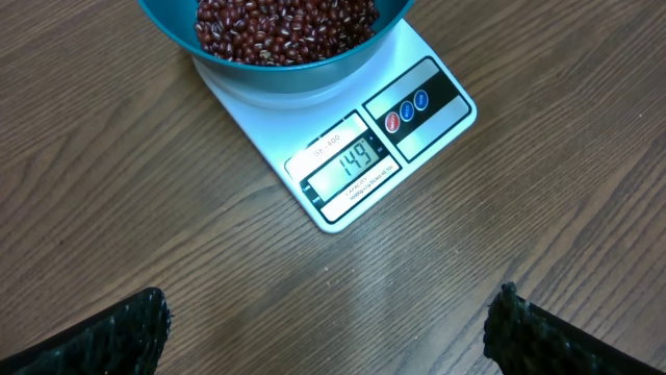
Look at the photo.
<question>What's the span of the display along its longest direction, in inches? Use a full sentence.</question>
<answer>Measured along its longest side, the display is about 2.0 in.</answer>
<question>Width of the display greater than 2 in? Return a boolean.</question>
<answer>False</answer>
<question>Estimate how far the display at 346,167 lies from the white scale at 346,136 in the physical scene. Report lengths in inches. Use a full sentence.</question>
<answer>The display at 346,167 lies at a distance from the white scale at 346,136 of about 0.9 in.</answer>
